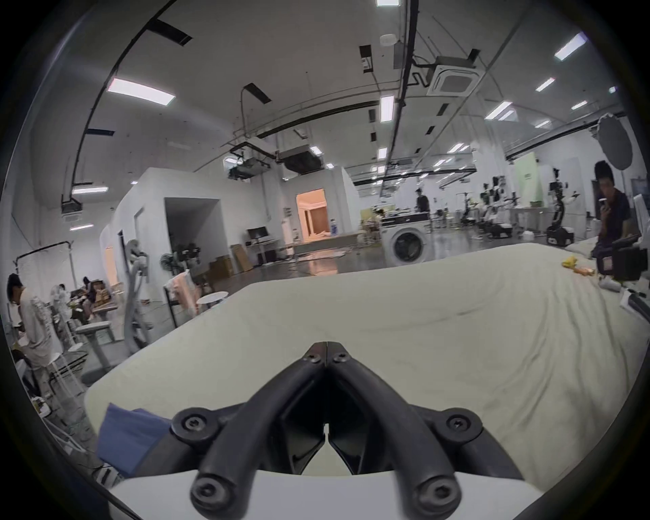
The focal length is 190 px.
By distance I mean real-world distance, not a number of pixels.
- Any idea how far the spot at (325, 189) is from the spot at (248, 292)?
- ~659 cm
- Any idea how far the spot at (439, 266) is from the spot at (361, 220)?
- ~729 cm
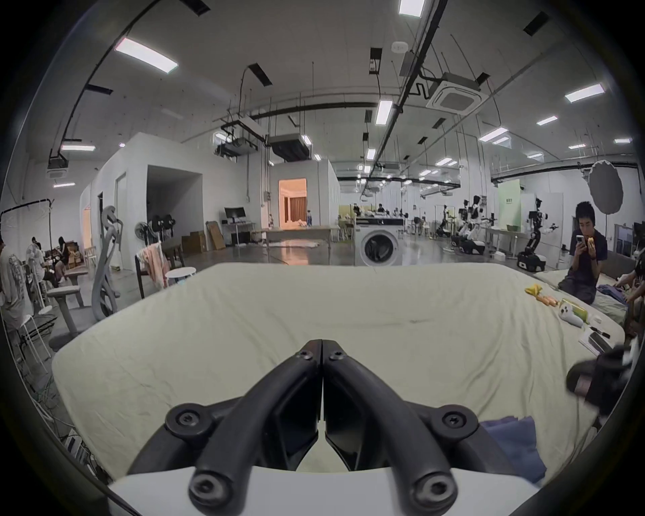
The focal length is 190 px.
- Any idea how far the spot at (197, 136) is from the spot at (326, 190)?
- ~599 cm
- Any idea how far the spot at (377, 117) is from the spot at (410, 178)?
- ~428 cm
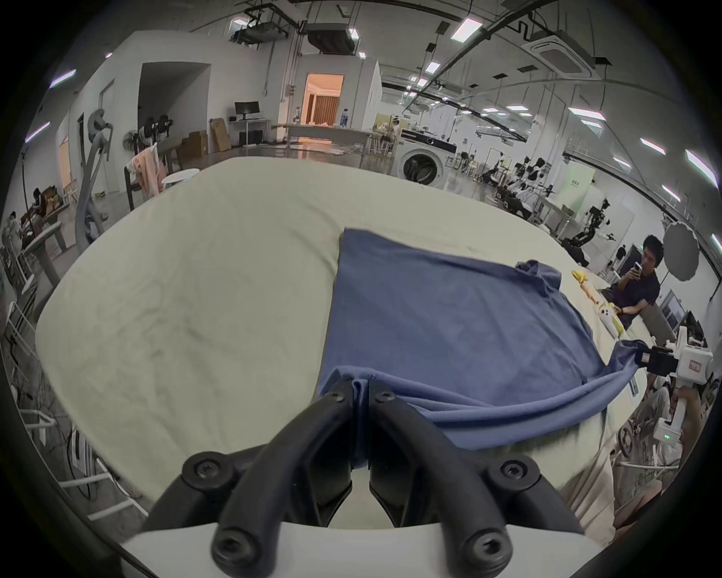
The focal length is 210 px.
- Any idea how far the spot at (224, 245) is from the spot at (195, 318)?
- ~16 cm
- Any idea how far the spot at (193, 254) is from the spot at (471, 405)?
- ~45 cm
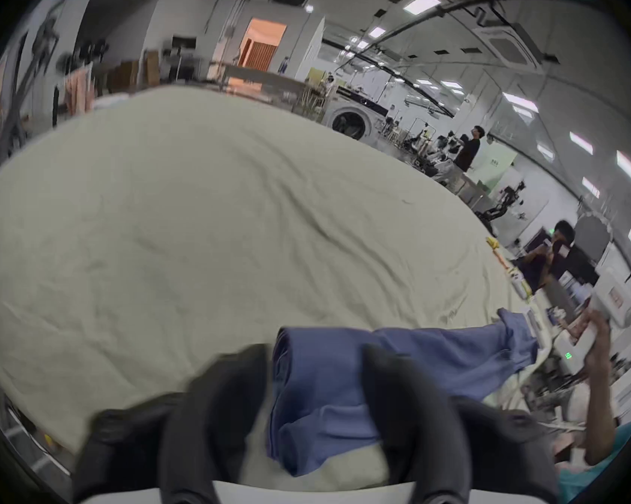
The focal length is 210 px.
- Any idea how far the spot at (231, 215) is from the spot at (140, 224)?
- ~10 cm
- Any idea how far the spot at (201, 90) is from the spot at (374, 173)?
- ~81 cm
